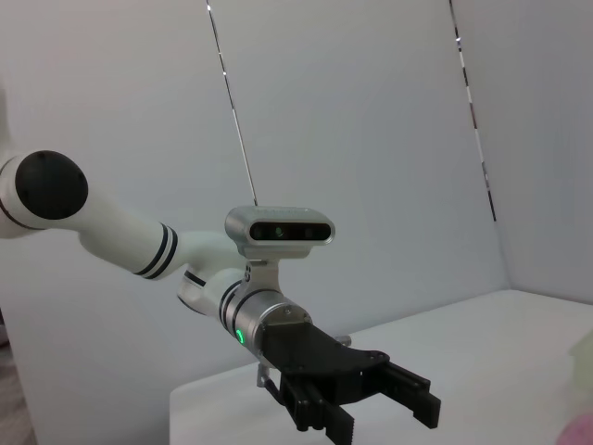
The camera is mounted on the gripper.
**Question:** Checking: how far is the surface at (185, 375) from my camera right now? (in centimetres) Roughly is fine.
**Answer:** 89

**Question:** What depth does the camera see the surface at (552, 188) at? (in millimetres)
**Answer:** 821

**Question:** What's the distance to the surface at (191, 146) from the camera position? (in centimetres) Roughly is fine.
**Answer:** 88

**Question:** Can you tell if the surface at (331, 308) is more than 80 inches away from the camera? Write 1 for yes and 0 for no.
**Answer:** 0

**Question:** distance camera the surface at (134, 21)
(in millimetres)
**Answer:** 860

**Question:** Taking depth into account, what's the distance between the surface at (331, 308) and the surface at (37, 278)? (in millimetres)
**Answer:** 458

